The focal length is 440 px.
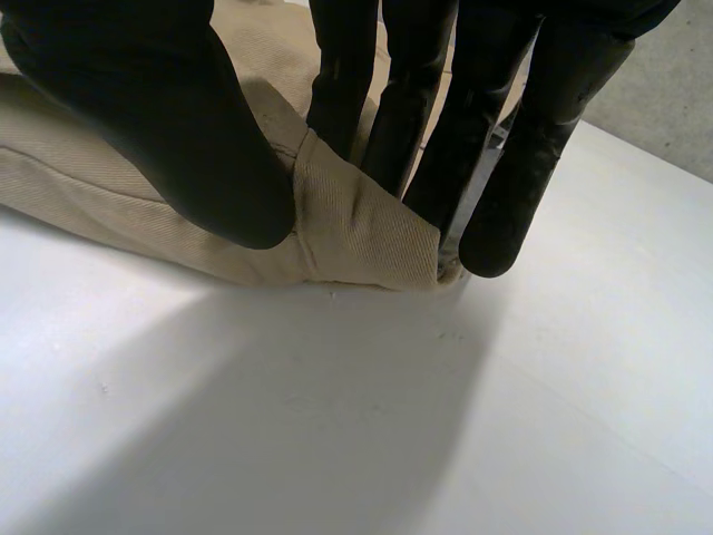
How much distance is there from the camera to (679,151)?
55.2 cm

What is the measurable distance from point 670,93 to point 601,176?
0.193 metres

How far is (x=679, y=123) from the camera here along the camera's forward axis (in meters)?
0.541

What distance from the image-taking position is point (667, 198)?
461 millimetres

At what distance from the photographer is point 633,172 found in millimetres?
490

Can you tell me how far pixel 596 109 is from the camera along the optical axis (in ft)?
1.900

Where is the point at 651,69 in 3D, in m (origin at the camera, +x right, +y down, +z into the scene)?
(0.366, -0.238, 0.533)

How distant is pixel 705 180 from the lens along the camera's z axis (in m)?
0.550

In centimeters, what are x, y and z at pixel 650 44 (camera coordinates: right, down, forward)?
(35.8, -26.5, 52.4)

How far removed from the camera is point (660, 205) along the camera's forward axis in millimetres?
442

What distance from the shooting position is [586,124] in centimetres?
56.9

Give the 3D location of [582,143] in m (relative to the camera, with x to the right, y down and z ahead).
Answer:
(0.272, -0.143, 0.516)

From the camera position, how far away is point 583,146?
51.0 centimetres
